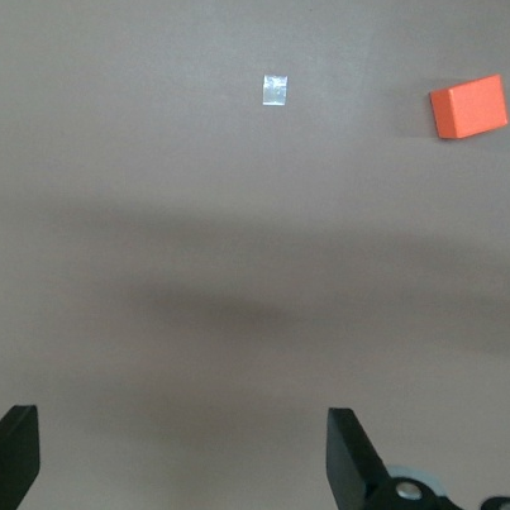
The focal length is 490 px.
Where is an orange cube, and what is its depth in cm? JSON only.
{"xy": [468, 108], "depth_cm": 46.8}
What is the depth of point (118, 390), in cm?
59.8
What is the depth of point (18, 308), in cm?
58.1
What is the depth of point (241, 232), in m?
0.549
